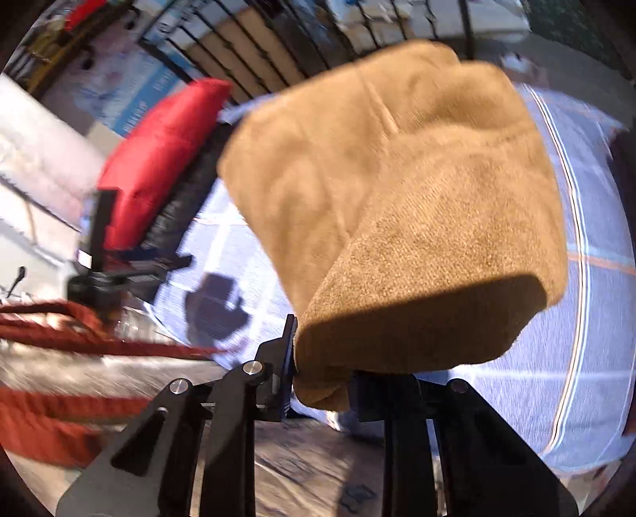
What is the distance between the camera and the spot at pixel (176,230)?
(A) 123mm (B) 493mm (C) 246mm
(B)
How far is it from the spot at pixel (201,95) over to the spot at pixel (188,236)?
(A) 331mm (B) 151mm
(A)
Camera distance of the spot at pixel (368,389)?
(A) 71mm (B) 112mm
(A)
Find which of the spot at pixel (188,236) and the spot at pixel (435,395) lies farther from the camera.
(A) the spot at pixel (188,236) (B) the spot at pixel (435,395)
(A)
Range to the spot at pixel (201,95)?
(A) 404mm (B) 630mm
(A)
Tell me the distance between the spot at pixel (368,389) and the spot at pixel (230,67).
(A) 699mm (B) 2380mm (C) 379mm (D) 1290mm
(D)
Hey, which is nearer the camera, the spot at pixel (230,67) or the spot at pixel (218,266)?
(A) the spot at pixel (218,266) (B) the spot at pixel (230,67)
(A)
